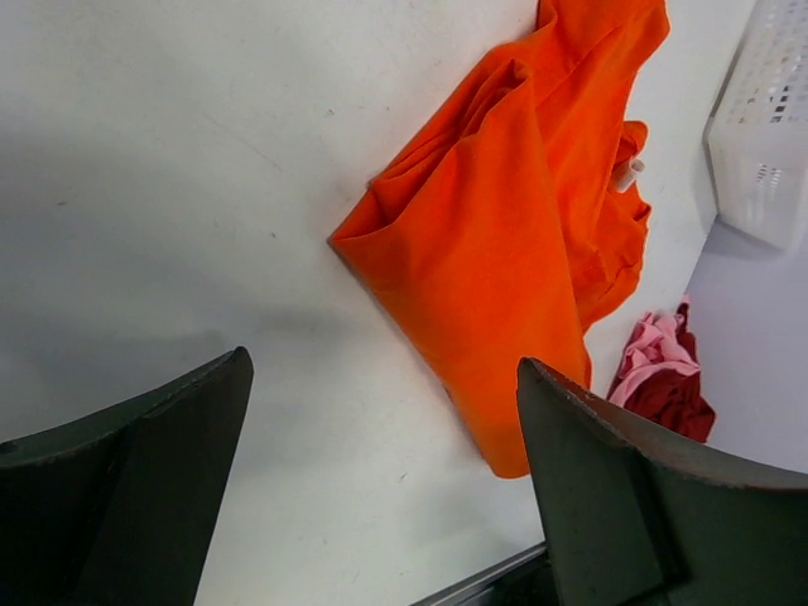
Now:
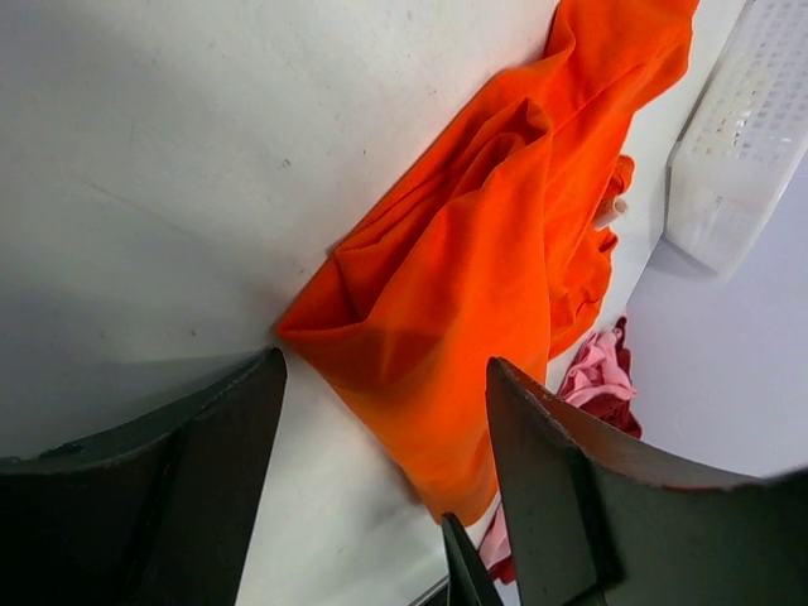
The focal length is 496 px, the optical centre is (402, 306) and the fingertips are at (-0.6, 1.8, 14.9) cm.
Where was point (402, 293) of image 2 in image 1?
[423, 210]
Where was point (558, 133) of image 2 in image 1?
[554, 92]
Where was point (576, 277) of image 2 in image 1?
[607, 238]
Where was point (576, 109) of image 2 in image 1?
[568, 72]
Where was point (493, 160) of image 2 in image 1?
[487, 108]
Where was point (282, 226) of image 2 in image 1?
[331, 161]
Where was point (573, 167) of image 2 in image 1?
[577, 125]
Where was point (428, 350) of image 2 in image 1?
[449, 258]
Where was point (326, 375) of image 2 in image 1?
[369, 277]
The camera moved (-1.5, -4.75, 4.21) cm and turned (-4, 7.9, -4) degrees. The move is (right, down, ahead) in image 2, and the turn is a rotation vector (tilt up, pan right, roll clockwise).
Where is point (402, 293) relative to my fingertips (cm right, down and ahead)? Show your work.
In image 1: (423, 210)
Lens distortion: small
With the camera's turn undone = (423, 210) rotated by (4, -7.9, 4) degrees = (362, 173)
Parallax in y = 173 - 293 = -120 px
Pixels from centre = 173 - 306 = -133 px
Depth = (focal length * move down - pixels from centre * move ahead) / parallax = (496 * (-4.75) - (-133) * 4.21) / (-120) = (-2356 - (-559.93)) / (-120) = -1796.07 / (-120) = 15.0 cm
Right of the camera = (x - centre x) * depth / focal length = (402 - 402) * 15.0 / 496 = 0.0 cm
Down from the camera = (y - centre y) * depth / focal length = (293 - 306) * 15.0 / 496 = -0.4 cm
From the fingertips = (right, down, depth) - fingertips = (0.0, -0.4, 15.0) - (-0.6, 1.8, 14.9) = (0.6, -2.2, 0.1) cm
Between the fingers? no
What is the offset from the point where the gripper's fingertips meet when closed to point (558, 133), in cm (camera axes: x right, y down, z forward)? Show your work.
In image 1: (554, 92)
Lens distortion: small
With the camera's turn undone = (554, 92) rotated by (4, -7.9, 4) degrees = (501, 67)
Parallax in y = 67 - 133 = -66 px
Pixels from centre = 67 - 306 = -239 px
Depth = (focal length * move down - pixels from centre * move ahead) / parallax = (496 * (-4.75) - (-239) * 4.21) / (-66) = (-2356 - (-1006.19)) / (-66) = -1349.81 / (-66) = 20.5 cm
Right of the camera = (x - centre x) * depth / focal length = (558 - 402) * 20.5 / 496 = 6.4 cm
Down from the camera = (y - centre y) * depth / focal length = (133 - 306) * 20.5 / 496 = -7.2 cm
From the fingertips = (right, down, depth) - fingertips = (6.4, -7.2, 20.5) - (-0.6, 1.8, 14.9) = (7.0, -9.0, 5.6) cm
Between the fingers? no
